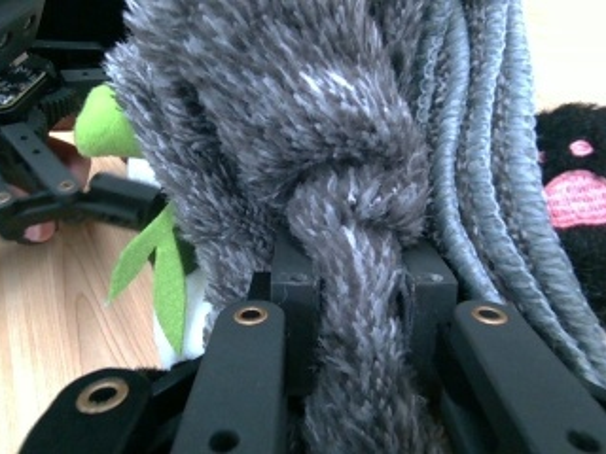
Q: Checking: how far is the fuzzy grey knitted cloth at <347, 142> from my camera right now?
A: 3.0 inches.
Q: What's the distance between the surface at <548, 61> and the fuzzy grey knitted cloth at <347, 142>?
A: 10.4 inches.
Q: Please tell me the depth of the surface at <118, 254> as seen from the camera.
A: 10.4 inches.
